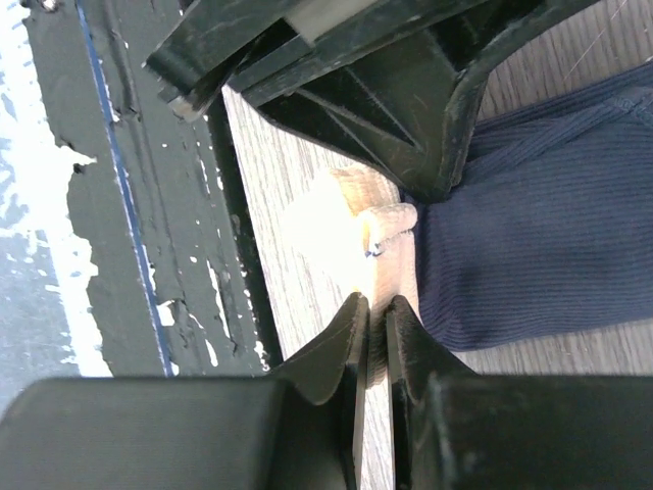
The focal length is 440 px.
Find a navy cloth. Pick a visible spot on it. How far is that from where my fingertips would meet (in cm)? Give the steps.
Where the fingertips would meet: pixel (375, 304), depth ~ 14.9 cm
Navy cloth: pixel (632, 211), depth ~ 14.2 cm
Forward = object depth - fingertip depth = 14.2 - 14.9 = -0.7 cm
Right of the fingertips ~ 8.3 cm
Down from the fingertips ~ -3.1 cm
Total distance = sqrt(forward**2 + right**2 + down**2) = sqrt((-0.7)**2 + 8.3**2 + (-3.1)**2) = 8.9 cm
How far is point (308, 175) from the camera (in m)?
0.20
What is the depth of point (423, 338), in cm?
10.3
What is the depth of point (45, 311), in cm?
25.8
